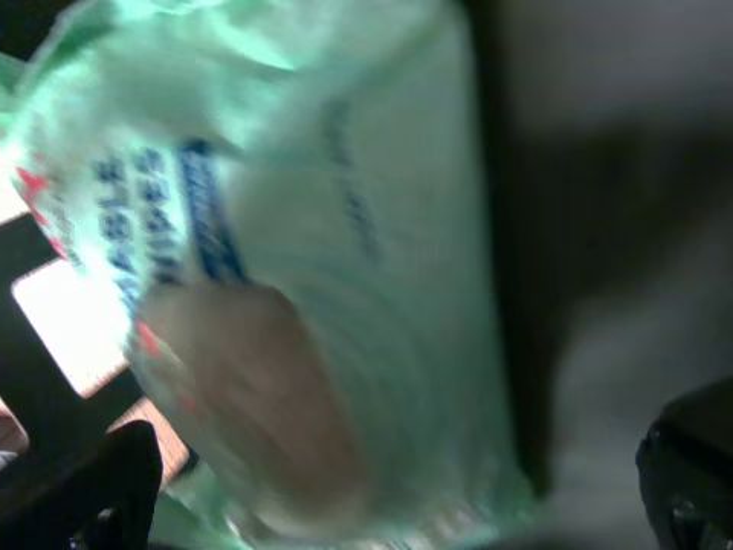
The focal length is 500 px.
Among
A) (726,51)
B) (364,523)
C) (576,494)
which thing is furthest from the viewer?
(576,494)

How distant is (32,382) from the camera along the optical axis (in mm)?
90

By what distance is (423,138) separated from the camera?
0.063m

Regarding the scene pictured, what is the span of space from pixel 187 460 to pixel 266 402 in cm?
6.0

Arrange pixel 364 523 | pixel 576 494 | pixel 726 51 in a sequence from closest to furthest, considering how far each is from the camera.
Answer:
1. pixel 726 51
2. pixel 364 523
3. pixel 576 494

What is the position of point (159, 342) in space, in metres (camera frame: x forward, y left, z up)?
(0.069, 0.028, -0.009)

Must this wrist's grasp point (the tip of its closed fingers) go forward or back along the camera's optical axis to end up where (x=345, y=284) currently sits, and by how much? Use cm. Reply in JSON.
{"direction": "back", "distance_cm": 2.9}

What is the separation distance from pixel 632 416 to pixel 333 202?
74mm

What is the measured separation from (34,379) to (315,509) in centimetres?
5.5

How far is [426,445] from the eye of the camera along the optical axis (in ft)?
0.257

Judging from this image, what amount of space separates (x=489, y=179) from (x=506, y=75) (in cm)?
1.6

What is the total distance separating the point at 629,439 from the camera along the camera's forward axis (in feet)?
0.316

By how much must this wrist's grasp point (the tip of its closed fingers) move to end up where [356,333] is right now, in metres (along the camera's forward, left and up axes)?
(-0.027, 0.006, 0.026)

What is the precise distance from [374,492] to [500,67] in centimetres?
6.8

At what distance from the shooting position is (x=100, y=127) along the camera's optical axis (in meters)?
0.063

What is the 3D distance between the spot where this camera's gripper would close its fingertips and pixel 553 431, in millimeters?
36

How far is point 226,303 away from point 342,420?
24 millimetres

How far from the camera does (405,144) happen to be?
0.063 metres

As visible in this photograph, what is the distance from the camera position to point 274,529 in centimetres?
8.4

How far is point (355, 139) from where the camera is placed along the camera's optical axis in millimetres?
60

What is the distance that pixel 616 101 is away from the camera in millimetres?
68

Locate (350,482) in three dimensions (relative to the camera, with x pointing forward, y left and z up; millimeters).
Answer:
(78, 2, -32)

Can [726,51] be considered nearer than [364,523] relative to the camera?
Yes

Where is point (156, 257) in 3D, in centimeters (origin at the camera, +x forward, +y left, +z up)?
(6.4, 2.7, 0.2)

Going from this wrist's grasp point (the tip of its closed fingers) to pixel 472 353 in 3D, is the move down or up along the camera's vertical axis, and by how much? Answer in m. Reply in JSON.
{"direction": "up", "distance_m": 0.021}

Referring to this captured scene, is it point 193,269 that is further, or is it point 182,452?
point 182,452
